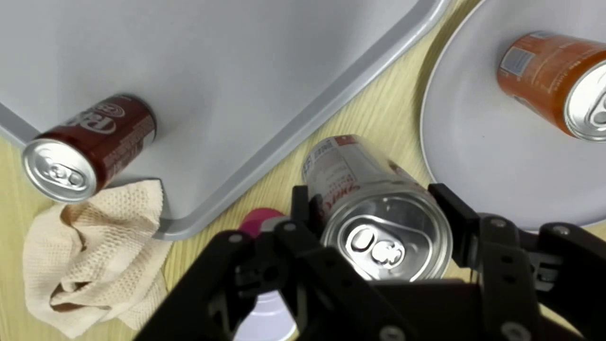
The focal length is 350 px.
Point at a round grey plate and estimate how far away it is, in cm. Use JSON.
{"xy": [524, 172], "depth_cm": 34.3}
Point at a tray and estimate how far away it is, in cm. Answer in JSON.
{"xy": [245, 69], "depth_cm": 31.4}
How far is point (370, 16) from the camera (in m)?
0.287
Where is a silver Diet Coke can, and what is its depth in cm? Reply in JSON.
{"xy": [384, 218], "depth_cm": 13.5}
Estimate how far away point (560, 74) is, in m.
0.215
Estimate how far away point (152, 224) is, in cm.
37.9
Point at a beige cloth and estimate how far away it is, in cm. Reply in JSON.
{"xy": [93, 254], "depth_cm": 35.5}
